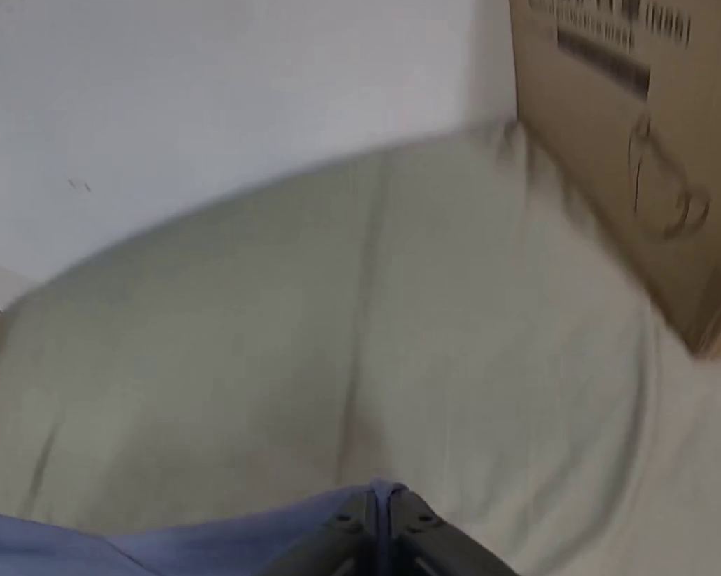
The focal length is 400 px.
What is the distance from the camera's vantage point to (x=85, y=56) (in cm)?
55.5

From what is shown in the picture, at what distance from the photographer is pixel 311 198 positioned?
68.0cm

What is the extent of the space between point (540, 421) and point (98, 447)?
0.540 metres

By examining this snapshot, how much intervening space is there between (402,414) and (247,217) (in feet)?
1.567

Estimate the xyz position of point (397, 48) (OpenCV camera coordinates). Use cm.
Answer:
(6.2, -43.5, 64.0)

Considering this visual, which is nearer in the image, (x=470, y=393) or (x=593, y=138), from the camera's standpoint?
(x=470, y=393)

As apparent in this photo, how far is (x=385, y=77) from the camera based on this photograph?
2.228ft

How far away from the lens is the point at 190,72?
627 millimetres

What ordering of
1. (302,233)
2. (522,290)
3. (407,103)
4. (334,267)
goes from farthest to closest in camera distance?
1. (407,103)
2. (302,233)
3. (334,267)
4. (522,290)

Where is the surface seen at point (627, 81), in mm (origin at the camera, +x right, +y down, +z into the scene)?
(293, -244, 346)

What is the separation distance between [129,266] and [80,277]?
183mm

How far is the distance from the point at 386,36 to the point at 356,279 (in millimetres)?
454

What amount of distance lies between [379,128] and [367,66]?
131 mm

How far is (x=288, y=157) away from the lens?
77.5 centimetres

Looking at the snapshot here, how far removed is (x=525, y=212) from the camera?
526 millimetres

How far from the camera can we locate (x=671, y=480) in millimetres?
249

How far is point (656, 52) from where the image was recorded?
27.9cm

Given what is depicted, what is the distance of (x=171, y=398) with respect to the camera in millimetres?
455

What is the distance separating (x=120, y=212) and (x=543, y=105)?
890 millimetres

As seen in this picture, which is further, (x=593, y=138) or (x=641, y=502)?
(x=593, y=138)

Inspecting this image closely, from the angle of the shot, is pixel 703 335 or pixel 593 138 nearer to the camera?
pixel 703 335

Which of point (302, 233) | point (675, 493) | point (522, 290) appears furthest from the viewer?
point (302, 233)

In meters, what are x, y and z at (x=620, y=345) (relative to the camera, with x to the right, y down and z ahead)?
(0.271, 0.054, 0.354)
